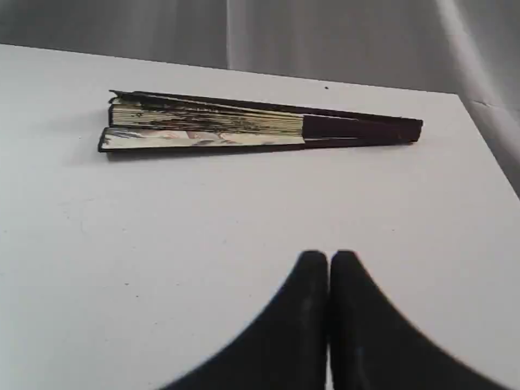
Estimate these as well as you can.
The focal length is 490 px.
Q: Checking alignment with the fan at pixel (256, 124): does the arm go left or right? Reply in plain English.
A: For the fan at pixel (256, 124), it's left.
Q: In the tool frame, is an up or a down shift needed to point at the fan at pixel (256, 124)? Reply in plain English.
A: Move the gripper down.
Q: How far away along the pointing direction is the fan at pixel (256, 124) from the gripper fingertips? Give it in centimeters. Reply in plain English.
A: 40.7 cm forward.
